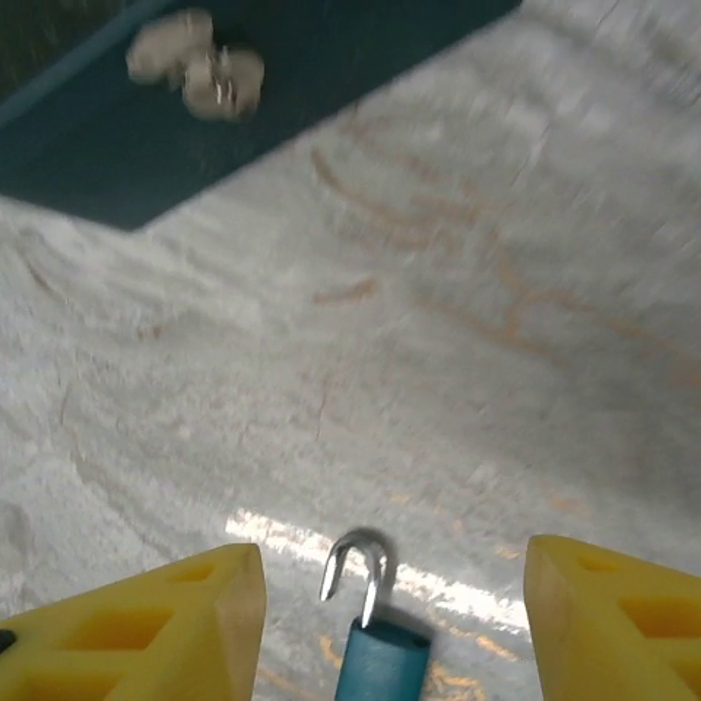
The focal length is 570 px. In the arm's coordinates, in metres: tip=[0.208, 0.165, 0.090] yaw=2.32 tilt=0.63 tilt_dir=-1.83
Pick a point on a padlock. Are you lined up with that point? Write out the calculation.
Padlock: pixel (380, 660)
Where the gripper would land if it went straight down: (489, 490)
Error right in the picture ~ -0.030 m
Error up in the picture ~ -0.048 m
Picture right, in the arm's axes = (cos(yaw), sin(yaw)) = (cos(2.32), sin(2.32)) = (-0.681, 0.732)
Picture up, in the arm's axes = (-sin(yaw), cos(yaw)) = (-0.732, -0.681)
Move = error right * picture right + error up * picture up = -0.030 * (-0.681, 0.732) + (-0.048) * (-0.732, -0.681) = (0.056, 0.011) m
New position = tip + move = (0.208, 0.165) + (0.056, 0.011) = (0.264, 0.176) m
Length of the move = sqrt(0.056**2 + 0.011**2) = 0.057 m
Lined up (within 0.02 m)? 0.057 >= 0.02, so no
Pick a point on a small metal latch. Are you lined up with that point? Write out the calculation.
Small metal latch: pixel (196, 73)
Where the gripper would land if it went straight down: (489, 490)
Error right in the picture ~ -0.059 m
Error up in the picture ~ 0.110 m
Picture right, in the arm's axes = (cos(yaw), sin(yaw)) = (cos(2.32), sin(2.32)) = (-0.681, 0.732)
Picture up, in the arm's axes = (-sin(yaw), cos(yaw)) = (-0.732, -0.681)
Move = error right * picture right + error up * picture up = -0.059 * (-0.681, 0.732) + 0.110 * (-0.732, -0.681) = (-0.040, -0.118) m
New position = tip + move = (0.208, 0.165) + (-0.040, -0.118) = (0.168, 0.047) m
Length of the move = sqrt((-0.040)**2 + (-0.118)**2) = 0.125 m
Lined up (within 0.02 m)? 0.125 >= 0.02, so no
